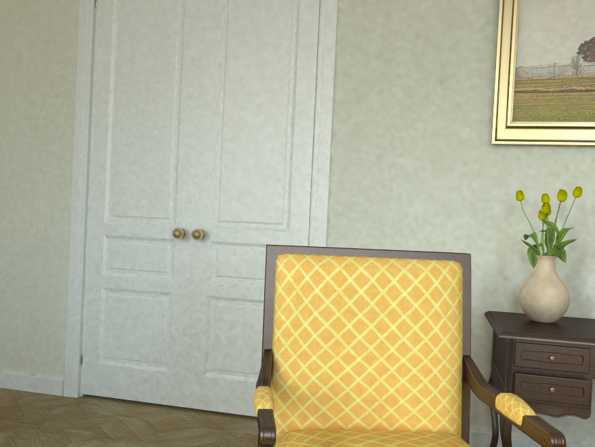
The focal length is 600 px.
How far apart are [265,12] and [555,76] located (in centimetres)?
161

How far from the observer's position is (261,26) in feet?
11.4

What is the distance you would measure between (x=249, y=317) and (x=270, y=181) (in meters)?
0.80

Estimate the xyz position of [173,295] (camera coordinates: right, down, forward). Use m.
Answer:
(-0.75, 0.43, 3.59)

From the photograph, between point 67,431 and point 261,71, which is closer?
point 67,431

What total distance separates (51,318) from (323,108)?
7.04 ft

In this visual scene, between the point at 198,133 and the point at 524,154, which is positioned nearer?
the point at 524,154

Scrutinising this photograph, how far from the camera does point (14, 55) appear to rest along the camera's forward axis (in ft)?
12.6

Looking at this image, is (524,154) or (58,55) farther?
(58,55)

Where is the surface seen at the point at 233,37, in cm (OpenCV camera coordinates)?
(-38, -109, 353)

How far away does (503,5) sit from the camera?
314 cm

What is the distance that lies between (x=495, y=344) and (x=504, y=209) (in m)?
0.72

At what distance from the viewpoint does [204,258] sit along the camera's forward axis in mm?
3552

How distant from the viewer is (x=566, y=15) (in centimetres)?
310

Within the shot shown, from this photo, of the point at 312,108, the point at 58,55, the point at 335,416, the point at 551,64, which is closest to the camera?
the point at 335,416

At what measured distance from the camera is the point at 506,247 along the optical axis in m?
3.18

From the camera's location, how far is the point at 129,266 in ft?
12.0

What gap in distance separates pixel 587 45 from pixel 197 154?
2.16 meters

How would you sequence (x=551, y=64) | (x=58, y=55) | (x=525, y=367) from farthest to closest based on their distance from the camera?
(x=58, y=55) > (x=551, y=64) > (x=525, y=367)

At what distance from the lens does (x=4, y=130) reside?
151 inches

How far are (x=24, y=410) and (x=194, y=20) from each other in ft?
8.16

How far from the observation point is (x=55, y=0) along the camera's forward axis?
3.77 meters

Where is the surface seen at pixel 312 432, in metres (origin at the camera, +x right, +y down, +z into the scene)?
(0.04, 0.59, 1.70)
